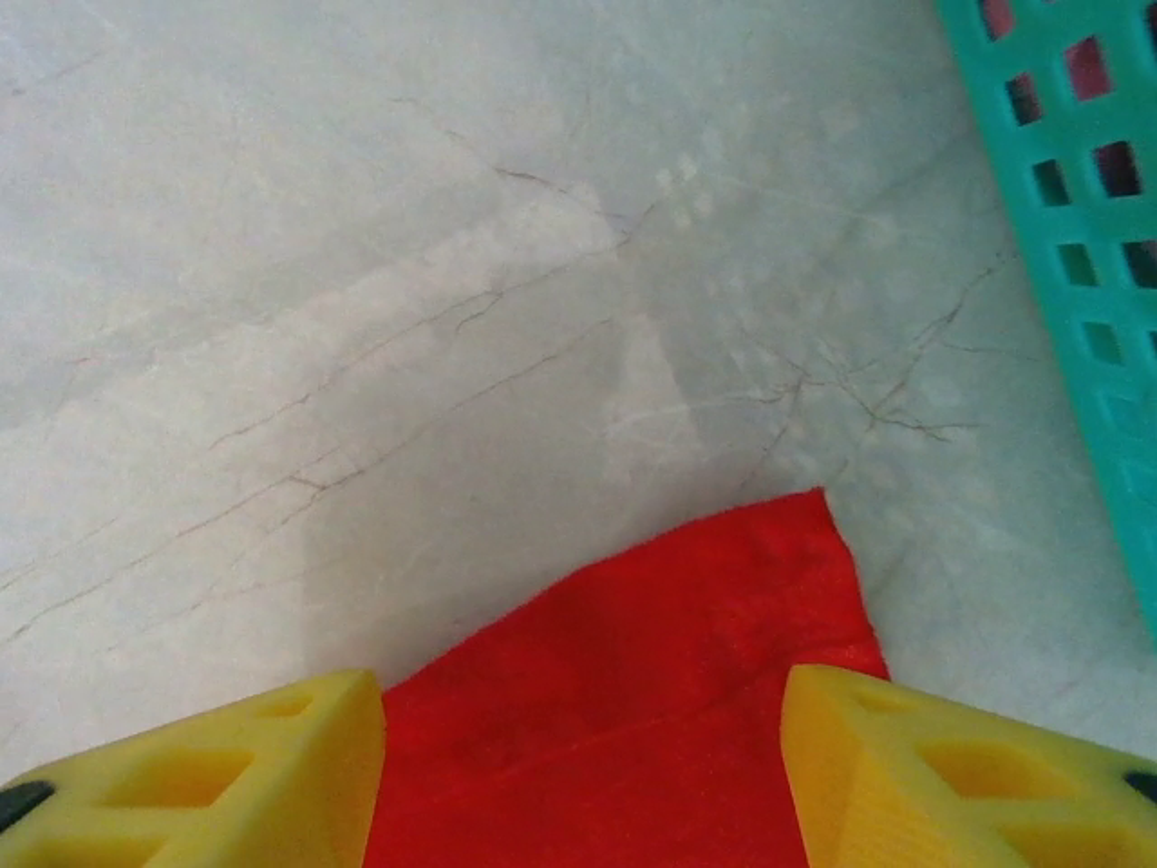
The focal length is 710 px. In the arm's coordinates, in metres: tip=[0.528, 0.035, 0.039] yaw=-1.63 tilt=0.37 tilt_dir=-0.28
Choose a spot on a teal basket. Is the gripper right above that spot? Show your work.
Teal basket: at (1062, 76)
Where the gripper would land: (571, 650)
Gap right in the picture: about 0.057 m
Gap up in the picture: about 0.077 m
Picture right, in the arm's axes = (cos(yaw), sin(yaw)) = (cos(-1.63), sin(-1.63)) = (-0.059, -0.998)
Picture up, in the arm's axes = (-sin(yaw), cos(yaw)) = (0.998, -0.059)
Move = gap right * picture right + gap up * picture up = 0.057 * (-0.059, -0.998) + 0.077 * (0.998, -0.059) = (0.073, -0.061) m
Goal = tip + move = (0.528, 0.035) + (0.073, -0.061) = (0.601, -0.026) m
Distance to move = sqrt(0.073^2 + (-0.061)^2) = 0.095 m
Lined up (within 0.02 m)? 0.095 >= 0.02, so no
